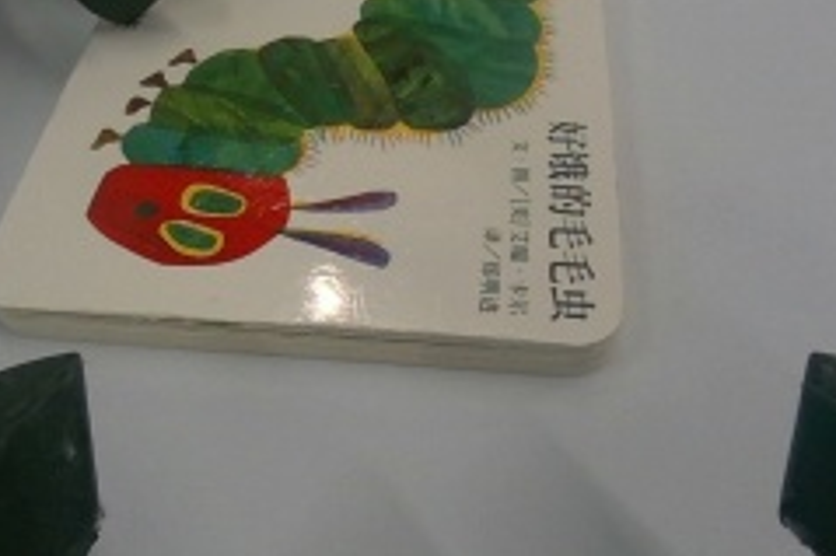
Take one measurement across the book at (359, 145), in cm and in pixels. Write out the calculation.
True size ≈ 12.9 cm
Opposite edges: (40, 145), (610, 145)
Size in the image = 610 - 40 = 570 px
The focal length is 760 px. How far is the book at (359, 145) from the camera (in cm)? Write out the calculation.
Depth = focal length · true size / size in the image = 760 · 12.9 / 570 = 17.2 cm
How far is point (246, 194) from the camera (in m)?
0.162
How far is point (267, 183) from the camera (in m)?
0.164
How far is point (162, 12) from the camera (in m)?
0.200
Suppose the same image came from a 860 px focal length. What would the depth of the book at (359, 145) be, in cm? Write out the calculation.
Depth = focal length · true size / size in the image = 860 · 12.9 / 570 = 19.5 cm
